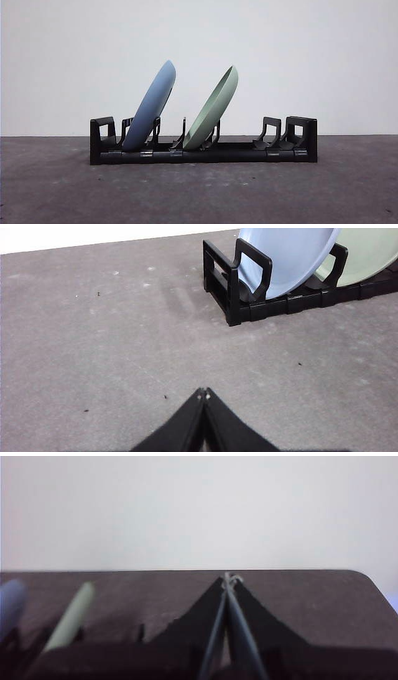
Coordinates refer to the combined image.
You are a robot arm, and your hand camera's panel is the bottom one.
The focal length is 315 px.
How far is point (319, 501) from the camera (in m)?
0.828
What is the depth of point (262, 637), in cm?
8.3
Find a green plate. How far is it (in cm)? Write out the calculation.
Position in the image: (71, 618)
Opposite edges: (63, 614), (81, 625)
Size in the image = sqrt((81 - 63)^2 + (625 - 614)^2) = 21 px
Real size ≈ 3.3 cm
Distance from the camera = focal length * real size / size in the image = 315 * 3.3 / 21 = 49.5 cm
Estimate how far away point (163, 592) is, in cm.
80.6
